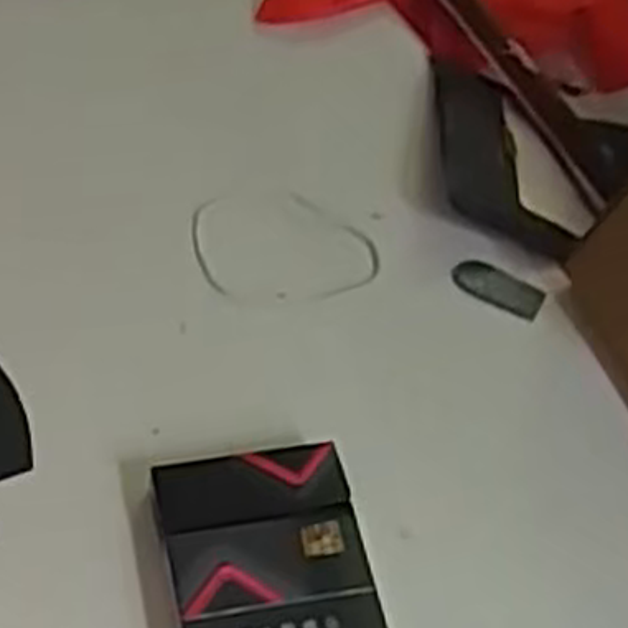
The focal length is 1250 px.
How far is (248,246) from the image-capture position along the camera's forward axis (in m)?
0.505

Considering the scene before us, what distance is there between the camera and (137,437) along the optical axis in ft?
1.473

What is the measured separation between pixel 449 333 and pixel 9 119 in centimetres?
21.4

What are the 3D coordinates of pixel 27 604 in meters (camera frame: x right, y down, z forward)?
(-0.093, 0.094, 0.399)

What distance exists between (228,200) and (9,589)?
193 millimetres

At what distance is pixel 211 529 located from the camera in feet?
1.359

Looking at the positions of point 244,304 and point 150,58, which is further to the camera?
point 150,58

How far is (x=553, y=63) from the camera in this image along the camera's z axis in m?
0.665

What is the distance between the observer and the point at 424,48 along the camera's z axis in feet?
2.003

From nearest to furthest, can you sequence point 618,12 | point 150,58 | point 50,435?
point 50,435
point 150,58
point 618,12

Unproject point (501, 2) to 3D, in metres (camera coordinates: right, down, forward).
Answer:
(0.094, -0.157, 0.634)

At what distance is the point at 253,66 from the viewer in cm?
57.8

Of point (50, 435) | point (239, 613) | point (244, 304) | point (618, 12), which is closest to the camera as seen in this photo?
point (239, 613)

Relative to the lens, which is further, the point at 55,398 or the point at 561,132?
the point at 561,132

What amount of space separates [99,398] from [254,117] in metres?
0.164

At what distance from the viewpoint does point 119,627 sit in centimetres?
39.7

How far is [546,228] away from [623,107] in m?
0.163

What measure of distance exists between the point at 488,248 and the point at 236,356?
124 millimetres

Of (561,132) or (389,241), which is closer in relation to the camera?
(389,241)

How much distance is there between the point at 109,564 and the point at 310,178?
0.654ft

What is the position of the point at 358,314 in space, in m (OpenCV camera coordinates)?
(0.018, 0.000, 0.504)

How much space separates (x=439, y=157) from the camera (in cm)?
53.9

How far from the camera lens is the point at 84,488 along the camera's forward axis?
429 millimetres
